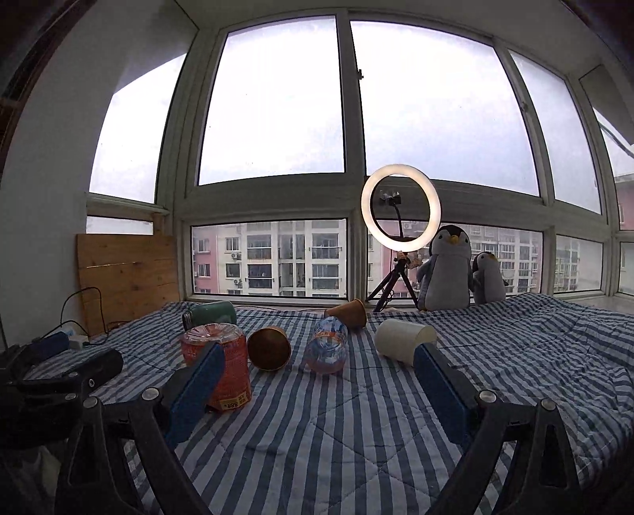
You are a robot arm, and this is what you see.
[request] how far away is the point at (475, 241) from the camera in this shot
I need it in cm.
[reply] Looks like 79.7 centimetres.
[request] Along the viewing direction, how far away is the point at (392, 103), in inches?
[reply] The depth is 30.4 inches.
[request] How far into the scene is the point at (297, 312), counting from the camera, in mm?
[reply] Somewhere near 719 millimetres.
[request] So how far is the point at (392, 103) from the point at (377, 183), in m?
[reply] Best guess: 0.437 metres.
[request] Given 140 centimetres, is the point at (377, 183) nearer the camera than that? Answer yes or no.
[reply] yes
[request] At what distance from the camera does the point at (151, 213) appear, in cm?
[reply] It's 75.1 centimetres away.
